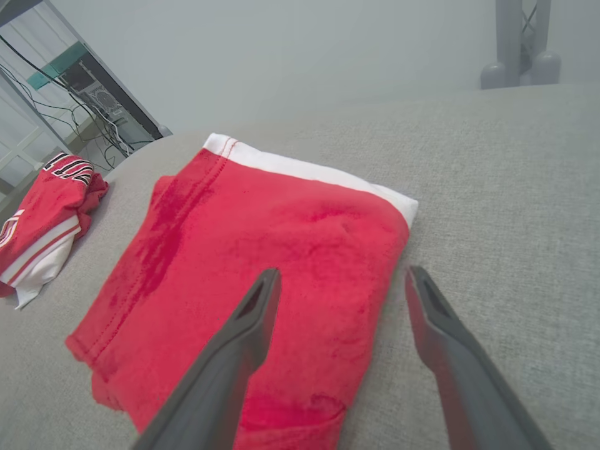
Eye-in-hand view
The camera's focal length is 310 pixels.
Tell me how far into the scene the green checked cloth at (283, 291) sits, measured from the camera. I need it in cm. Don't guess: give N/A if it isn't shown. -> N/A
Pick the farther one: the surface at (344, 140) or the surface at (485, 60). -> surface at (485, 60)
